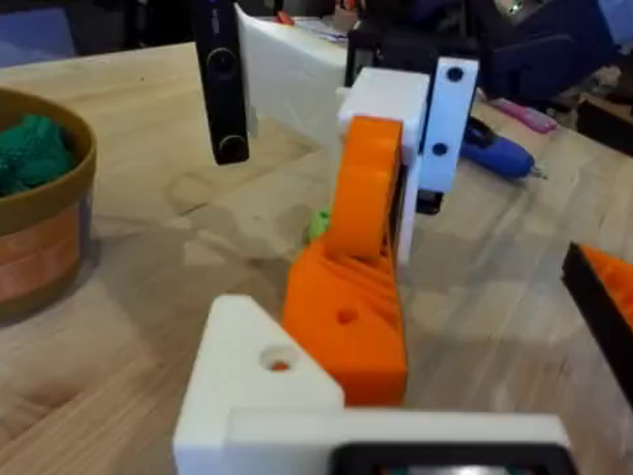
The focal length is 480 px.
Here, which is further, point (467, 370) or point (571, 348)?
point (571, 348)

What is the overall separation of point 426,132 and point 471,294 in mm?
237

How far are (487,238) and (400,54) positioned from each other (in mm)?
338

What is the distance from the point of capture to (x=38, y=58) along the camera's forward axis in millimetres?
1398

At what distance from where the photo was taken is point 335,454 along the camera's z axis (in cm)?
8.1

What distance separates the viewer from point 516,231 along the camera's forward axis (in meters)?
0.55

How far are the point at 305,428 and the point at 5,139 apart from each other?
287 millimetres

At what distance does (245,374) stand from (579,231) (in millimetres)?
594

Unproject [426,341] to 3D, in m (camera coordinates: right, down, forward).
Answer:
(0.087, 0.082, 0.375)

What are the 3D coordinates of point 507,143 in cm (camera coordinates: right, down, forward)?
(25.6, -12.7, 63.4)

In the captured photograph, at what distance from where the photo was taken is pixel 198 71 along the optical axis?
0.68 metres

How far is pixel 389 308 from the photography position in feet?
0.46

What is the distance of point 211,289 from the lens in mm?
364

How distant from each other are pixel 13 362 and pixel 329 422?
26.9 centimetres

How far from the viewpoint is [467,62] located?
8.50 inches

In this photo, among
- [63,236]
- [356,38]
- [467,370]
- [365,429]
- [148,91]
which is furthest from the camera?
[148,91]

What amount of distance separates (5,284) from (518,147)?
58.5cm

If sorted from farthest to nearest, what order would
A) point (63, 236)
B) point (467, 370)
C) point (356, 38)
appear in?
point (467, 370) > point (63, 236) > point (356, 38)

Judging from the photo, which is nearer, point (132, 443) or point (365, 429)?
point (365, 429)

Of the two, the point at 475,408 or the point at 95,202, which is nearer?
the point at 475,408

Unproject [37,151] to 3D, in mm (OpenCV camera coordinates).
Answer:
(-167, -52, 298)

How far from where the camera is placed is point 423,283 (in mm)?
431

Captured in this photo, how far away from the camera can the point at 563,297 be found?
465mm
